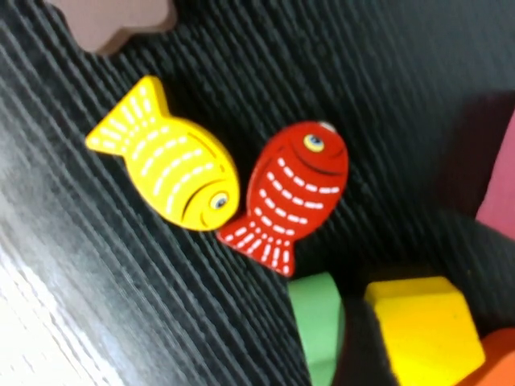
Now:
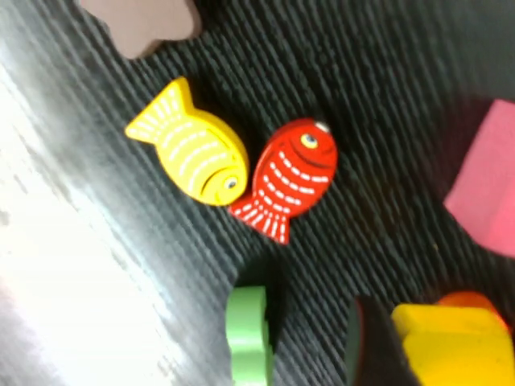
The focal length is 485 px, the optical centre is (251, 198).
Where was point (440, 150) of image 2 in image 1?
[464, 153]
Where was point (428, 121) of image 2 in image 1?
[447, 118]
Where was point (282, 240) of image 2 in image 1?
[285, 271]
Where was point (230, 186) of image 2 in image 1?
[219, 205]
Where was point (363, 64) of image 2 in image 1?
[368, 55]
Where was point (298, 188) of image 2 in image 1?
[304, 203]
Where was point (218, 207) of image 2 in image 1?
[203, 235]
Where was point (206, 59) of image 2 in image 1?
[183, 55]
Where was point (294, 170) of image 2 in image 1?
[298, 181]
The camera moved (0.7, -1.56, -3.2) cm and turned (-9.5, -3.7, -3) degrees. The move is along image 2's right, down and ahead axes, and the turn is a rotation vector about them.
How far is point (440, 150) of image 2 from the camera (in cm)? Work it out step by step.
In image 1: (464, 153)
Lens distortion: small
Corrected for the turn = (464, 153) rotated by (9.5, 3.7, 3) degrees = (514, 80)
Disparity in x = 514 - 440 = 74 px
Pixels from centre = 514 - 251 = 263 px
Depth = (focal length * move right - pixels from centre * move ahead) / disparity = (485 * 0.7 - 263 * (-3.2)) / 74 = (339.5 - (-841.6)) / 74 = 1181.1 / 74 = 16.0 cm
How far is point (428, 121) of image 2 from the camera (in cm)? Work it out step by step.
In image 1: (447, 118)
Lens distortion: small
Corrected for the turn = (447, 118) rotated by (9.5, 3.7, 3) degrees = (500, 41)
Disparity in y = 41 - 121 = -80 px
Pixels from centre = 41 - 198 = -157 px
Depth = (focal length * move down - pixels from centre * move ahead) / disparity = (485 * (-1.56) - (-157) * (-3.2)) / (-80) = (-756.6 - 502.4) / (-80) = -1259 / (-80) = 15.7 cm
